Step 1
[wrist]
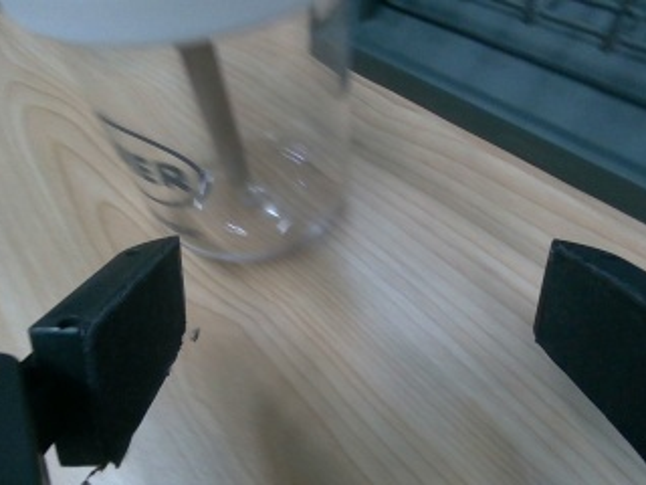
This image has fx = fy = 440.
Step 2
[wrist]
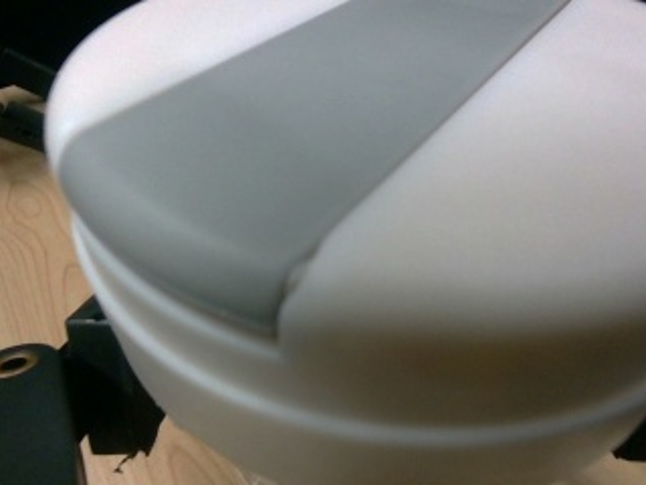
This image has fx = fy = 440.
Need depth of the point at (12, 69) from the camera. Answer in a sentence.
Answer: The distance from the camera to the point at (12, 69) is 33.3 centimeters.
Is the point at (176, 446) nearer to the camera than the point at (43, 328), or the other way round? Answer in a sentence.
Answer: Of the point at (176, 446) and the point at (43, 328), the one nearer the lens is the point at (176, 446).
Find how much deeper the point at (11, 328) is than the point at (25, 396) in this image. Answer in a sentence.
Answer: The extra depth of the point at (11, 328) over the point at (25, 396) is 13.5 centimeters.
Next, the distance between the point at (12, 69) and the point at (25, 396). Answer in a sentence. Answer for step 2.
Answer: The Euclidean distance from the point at (12, 69) to the point at (25, 396) measures 37.0 centimeters.
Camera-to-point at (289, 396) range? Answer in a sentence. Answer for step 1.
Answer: The z-distance from the camera to the point at (289, 396) is 12.4 centimeters.
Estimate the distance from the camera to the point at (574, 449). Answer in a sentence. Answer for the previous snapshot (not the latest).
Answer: Looking through the camera, the point at (574, 449) is about 11.3 centimeters away.
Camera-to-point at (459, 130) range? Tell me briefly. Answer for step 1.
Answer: The depth of the point at (459, 130) is 18.7 centimeters.
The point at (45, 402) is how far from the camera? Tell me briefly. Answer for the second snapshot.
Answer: The point at (45, 402) is at a depth of 6.0 centimeters.
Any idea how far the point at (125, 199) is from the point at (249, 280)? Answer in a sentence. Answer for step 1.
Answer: The segment joining the point at (125, 199) and the point at (249, 280) has a length of 6.7 centimeters.
